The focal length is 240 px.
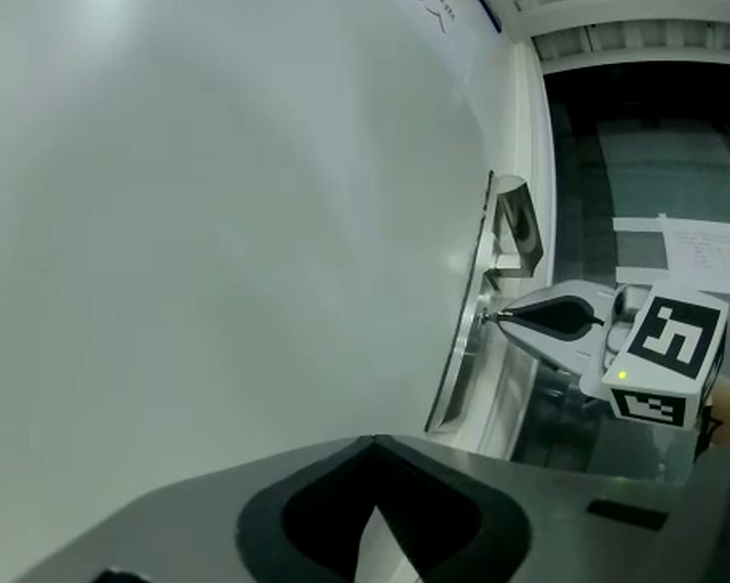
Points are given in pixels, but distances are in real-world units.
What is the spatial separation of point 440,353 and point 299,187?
0.612 ft

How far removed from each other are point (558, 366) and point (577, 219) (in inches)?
26.82

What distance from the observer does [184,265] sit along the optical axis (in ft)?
0.274

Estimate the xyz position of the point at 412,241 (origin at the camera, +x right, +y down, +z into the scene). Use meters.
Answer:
(0.037, -0.039, 0.183)

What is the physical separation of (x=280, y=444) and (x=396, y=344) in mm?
104

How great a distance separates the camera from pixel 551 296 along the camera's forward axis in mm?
203

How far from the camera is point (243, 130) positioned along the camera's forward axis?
3.75 inches

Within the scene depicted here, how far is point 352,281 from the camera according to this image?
0.471 feet

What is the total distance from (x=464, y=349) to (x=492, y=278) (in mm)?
94

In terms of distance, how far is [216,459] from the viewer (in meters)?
0.087

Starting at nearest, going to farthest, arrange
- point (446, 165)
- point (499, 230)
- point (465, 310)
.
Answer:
point (446, 165)
point (465, 310)
point (499, 230)

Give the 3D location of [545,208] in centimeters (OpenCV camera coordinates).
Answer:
(33.0, -16.2, 37.8)

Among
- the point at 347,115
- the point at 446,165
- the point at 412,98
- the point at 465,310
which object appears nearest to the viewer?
the point at 347,115

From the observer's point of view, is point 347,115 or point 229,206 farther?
point 347,115

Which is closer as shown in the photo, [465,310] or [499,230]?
[465,310]

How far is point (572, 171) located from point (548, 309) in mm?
797

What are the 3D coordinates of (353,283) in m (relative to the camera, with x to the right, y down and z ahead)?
(-0.007, -0.005, 0.145)

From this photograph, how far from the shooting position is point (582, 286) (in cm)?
18.3

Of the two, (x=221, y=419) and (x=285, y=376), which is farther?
(x=285, y=376)

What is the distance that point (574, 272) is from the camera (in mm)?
533

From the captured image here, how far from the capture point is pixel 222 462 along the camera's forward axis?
0.089m

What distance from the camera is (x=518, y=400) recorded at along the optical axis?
0.293m
